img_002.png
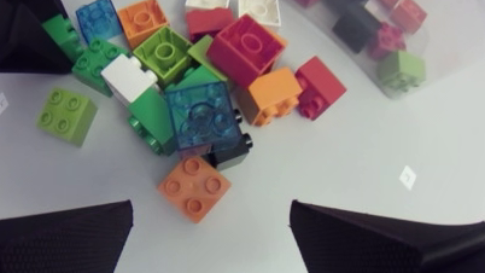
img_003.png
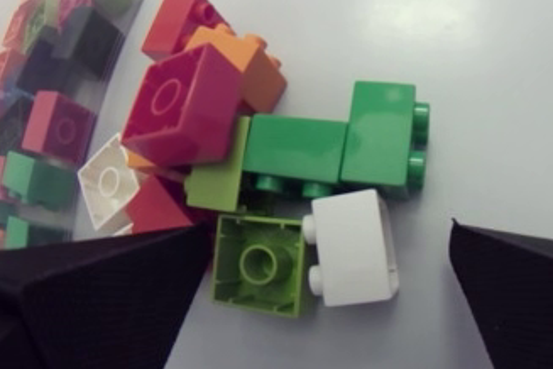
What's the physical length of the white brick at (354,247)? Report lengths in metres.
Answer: around 0.031 m
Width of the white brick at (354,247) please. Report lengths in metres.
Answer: I'd say 0.021 m.
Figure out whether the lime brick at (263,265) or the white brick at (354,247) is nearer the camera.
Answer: The white brick sits closer.
